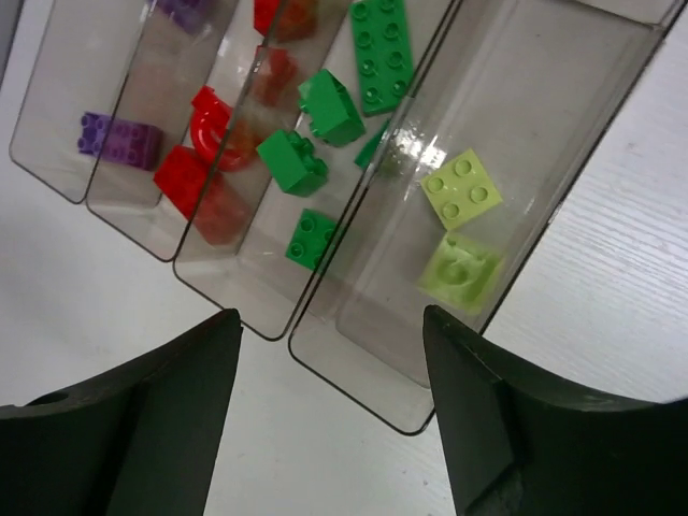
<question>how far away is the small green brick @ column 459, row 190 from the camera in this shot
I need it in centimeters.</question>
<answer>21.8</answer>
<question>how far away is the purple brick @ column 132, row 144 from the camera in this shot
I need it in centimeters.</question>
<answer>26.8</answer>
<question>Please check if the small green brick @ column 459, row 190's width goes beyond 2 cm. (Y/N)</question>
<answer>Y</answer>
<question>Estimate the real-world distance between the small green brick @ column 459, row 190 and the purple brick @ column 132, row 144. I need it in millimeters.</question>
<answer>204</answer>
